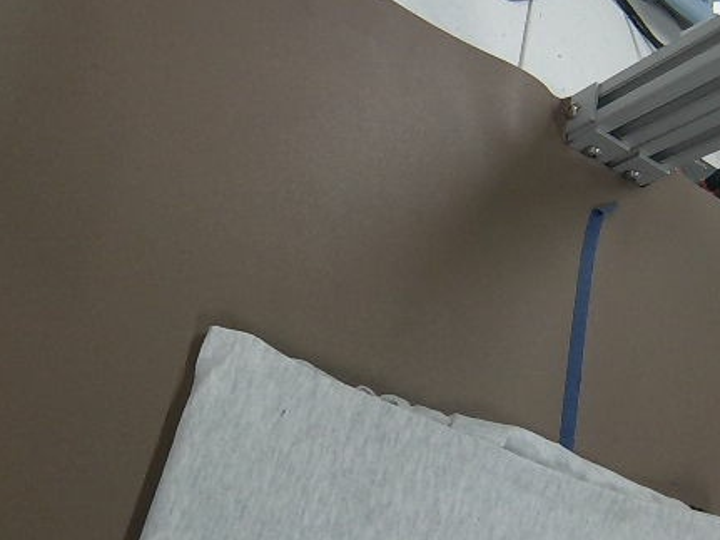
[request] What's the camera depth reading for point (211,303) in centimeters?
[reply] 32.2cm
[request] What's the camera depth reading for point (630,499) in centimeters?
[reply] 40.9cm
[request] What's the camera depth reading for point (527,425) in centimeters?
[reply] 39.0cm
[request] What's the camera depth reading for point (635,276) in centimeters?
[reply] 45.7cm
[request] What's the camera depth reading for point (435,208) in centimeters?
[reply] 39.5cm
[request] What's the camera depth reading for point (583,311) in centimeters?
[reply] 42.9cm
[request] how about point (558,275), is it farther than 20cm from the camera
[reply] Yes
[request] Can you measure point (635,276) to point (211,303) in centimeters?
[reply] 25.9cm
